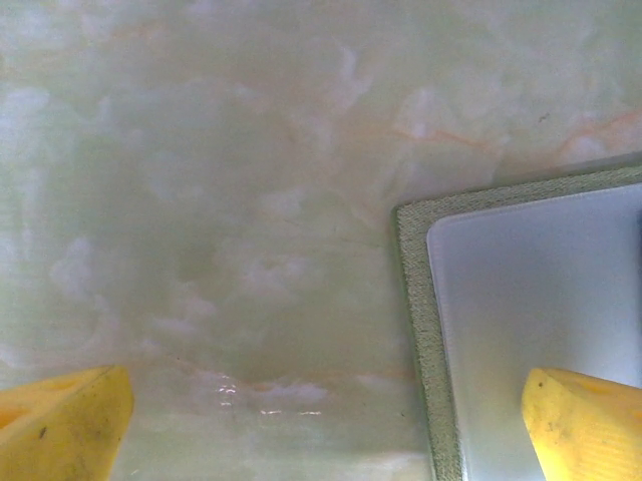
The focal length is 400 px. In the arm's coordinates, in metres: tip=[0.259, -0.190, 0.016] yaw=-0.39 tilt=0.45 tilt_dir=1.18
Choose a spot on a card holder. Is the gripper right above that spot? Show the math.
Card holder: at (532, 301)
Where the gripper would land: (325, 357)
Error right in the image ≈ 0.050 m
Error up in the image ≈ 0.014 m
Image right, in the arm's axes = (cos(yaw), sin(yaw)) = (cos(-0.39), sin(-0.39)) = (0.925, -0.380)
Image up, in the arm's axes = (-sin(yaw), cos(yaw)) = (0.380, 0.925)
Move = error right × image right + error up × image up = 0.050 × (0.925, -0.380) + 0.014 × (0.380, 0.925) = (0.052, -0.006) m
New position = tip + move = (0.259, -0.190) + (0.052, -0.006) = (0.311, -0.196) m
Distance to move = √(0.052² + (-0.006)²) = 0.052 m
Lined up (within 0.02 m)? 0.052 ≥ 0.02, so no
